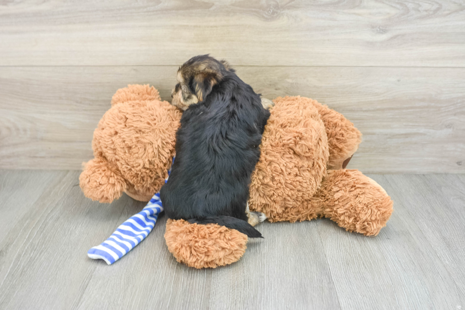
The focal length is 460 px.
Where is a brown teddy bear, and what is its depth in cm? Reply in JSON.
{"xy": [274, 180], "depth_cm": 70.2}
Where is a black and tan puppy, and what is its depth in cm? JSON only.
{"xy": [215, 147], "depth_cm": 65.3}
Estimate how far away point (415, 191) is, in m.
0.845
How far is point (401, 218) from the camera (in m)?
0.762
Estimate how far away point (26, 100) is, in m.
0.857
